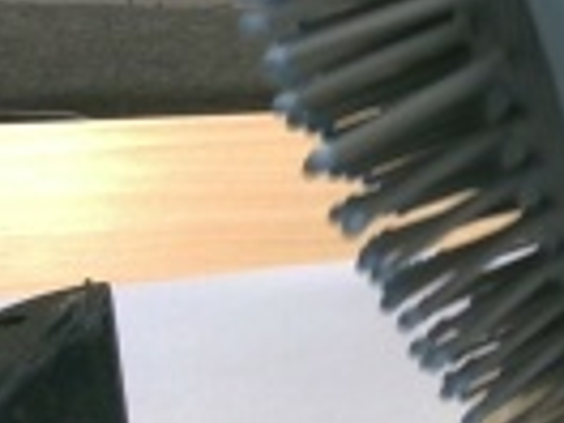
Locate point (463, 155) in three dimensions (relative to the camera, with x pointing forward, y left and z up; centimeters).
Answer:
(9.0, -1.8, 0.5)

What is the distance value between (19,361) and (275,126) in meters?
0.293

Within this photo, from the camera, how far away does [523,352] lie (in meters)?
0.107

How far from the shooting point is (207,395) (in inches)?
9.97

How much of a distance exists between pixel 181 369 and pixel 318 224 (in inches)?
3.57

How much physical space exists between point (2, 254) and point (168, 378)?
0.078 m

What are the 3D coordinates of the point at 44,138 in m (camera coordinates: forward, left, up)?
(0.348, 0.080, 0.025)

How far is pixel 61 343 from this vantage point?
8.6 cm

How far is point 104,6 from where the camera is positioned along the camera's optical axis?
157.5 cm

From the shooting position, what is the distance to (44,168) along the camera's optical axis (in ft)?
1.101

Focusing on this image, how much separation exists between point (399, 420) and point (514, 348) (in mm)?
152

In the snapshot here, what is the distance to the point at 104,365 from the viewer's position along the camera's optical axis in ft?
0.302

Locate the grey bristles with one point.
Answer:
(412, 66)

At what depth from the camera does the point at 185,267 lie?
0.308 m

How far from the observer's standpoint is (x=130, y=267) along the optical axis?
0.998 ft
